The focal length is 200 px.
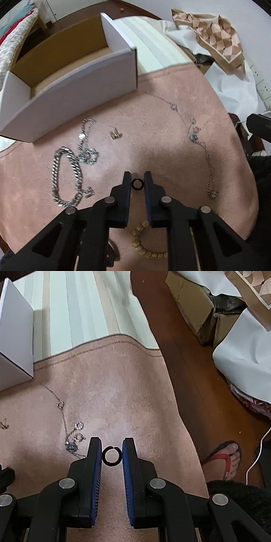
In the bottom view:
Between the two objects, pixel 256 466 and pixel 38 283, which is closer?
pixel 38 283

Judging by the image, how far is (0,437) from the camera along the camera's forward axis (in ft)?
0.656

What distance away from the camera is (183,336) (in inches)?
27.96

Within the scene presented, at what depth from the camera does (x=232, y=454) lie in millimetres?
552

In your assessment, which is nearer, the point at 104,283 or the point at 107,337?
the point at 107,337

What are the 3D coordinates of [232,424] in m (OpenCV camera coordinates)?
(0.309, 0.059, 0.599)

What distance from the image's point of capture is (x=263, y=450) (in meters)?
0.550

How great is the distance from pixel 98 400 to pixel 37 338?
12.6 cm

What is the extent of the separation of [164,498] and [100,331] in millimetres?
198

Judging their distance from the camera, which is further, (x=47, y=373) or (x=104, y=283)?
(x=104, y=283)

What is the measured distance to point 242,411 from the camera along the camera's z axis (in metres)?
0.605

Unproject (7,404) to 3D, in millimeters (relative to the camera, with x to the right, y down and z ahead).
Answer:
(-152, -1, 211)

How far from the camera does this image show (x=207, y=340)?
0.649 m

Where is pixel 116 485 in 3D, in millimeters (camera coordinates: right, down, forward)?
(-16, 72, 174)

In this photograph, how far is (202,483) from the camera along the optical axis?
182mm

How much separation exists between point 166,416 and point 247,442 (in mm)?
508

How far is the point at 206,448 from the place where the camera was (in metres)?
0.591

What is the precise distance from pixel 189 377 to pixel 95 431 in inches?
21.02

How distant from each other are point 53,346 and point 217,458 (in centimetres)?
51.8

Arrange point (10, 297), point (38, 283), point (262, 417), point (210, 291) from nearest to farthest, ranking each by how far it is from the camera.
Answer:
point (10, 297), point (38, 283), point (210, 291), point (262, 417)

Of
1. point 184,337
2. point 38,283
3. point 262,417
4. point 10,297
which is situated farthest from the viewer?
point 184,337

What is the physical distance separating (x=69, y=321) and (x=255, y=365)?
0.477 metres

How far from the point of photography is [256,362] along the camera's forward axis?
487 mm
